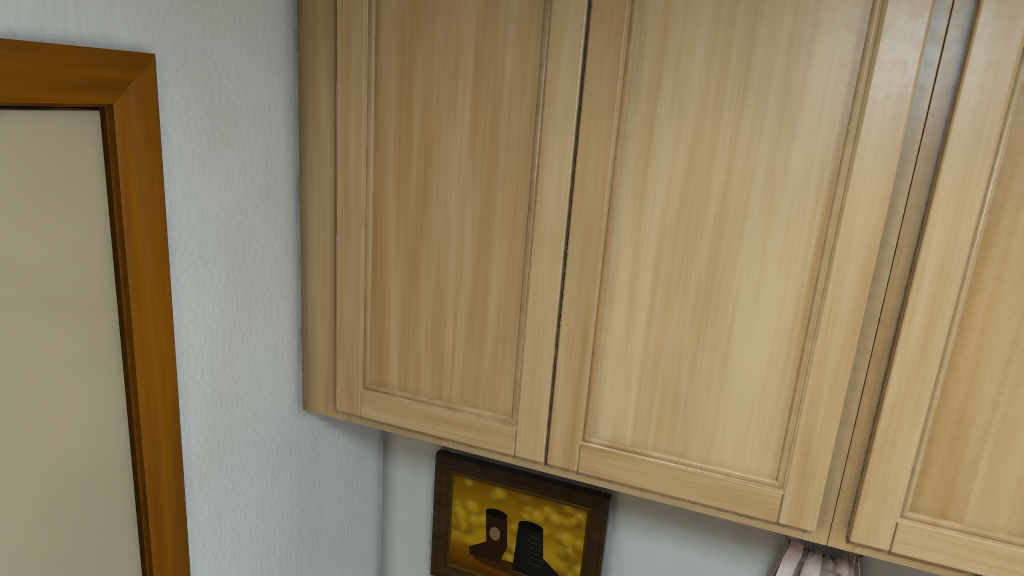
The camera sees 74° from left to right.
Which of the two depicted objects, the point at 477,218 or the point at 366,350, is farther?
the point at 366,350

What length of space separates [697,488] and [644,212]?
422mm

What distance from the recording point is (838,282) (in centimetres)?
88.1

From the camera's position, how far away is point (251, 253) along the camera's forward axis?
1079mm

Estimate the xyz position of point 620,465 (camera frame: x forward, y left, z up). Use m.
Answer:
(1.052, -0.169, -0.276)

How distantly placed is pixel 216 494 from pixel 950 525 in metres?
1.08

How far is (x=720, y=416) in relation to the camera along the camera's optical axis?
3.239 feet

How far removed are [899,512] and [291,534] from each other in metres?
1.05

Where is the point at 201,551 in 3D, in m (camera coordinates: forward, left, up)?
(1.082, 0.497, -0.421)

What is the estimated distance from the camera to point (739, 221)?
915 mm

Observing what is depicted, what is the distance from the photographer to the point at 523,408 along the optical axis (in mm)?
1088

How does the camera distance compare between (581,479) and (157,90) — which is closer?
(157,90)

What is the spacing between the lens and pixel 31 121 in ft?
2.39

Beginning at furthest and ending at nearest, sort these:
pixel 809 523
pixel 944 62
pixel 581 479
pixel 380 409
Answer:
pixel 380 409, pixel 581 479, pixel 809 523, pixel 944 62

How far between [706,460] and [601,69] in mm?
587

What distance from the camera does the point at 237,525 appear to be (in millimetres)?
1155

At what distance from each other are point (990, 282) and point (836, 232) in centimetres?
18.6

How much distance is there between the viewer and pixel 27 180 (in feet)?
2.41

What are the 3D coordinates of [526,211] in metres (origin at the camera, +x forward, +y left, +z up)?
(1.018, -0.022, 0.115)

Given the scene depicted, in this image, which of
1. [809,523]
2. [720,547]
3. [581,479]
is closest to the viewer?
[809,523]

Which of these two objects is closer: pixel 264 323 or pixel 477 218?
pixel 477 218

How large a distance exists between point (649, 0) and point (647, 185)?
0.793 ft

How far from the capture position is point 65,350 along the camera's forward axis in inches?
31.83
